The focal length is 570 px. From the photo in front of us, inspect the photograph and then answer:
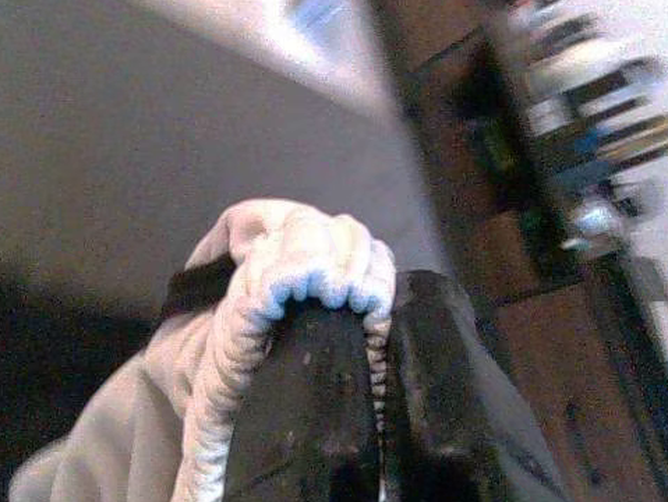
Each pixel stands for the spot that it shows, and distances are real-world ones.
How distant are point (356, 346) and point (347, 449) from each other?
0.61 inches

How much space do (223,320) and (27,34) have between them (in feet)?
1.051

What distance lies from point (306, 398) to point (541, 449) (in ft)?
0.089

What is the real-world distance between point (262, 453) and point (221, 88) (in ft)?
1.348

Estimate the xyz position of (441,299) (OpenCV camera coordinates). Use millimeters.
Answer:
(15, 7, 82)

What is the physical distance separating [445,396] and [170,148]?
0.346m

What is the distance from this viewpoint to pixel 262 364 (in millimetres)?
74

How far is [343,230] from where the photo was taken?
87mm

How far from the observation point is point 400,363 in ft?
0.240

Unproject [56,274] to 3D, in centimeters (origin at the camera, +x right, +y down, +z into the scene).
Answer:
(-14.4, 1.2, 28.7)

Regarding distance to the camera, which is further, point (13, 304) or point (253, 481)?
point (13, 304)

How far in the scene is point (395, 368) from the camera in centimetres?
7.3

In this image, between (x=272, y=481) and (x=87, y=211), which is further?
(x=87, y=211)

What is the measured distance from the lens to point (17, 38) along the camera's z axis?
1.023ft

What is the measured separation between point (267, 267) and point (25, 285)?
0.242m

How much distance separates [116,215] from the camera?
329 mm

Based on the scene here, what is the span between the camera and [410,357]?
0.238ft

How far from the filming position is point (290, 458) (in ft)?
0.195

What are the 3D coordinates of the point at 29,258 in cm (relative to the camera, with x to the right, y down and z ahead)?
(-15.4, 0.4, 27.9)

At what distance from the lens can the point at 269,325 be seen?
0.077m

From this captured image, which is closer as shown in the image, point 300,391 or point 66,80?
point 300,391
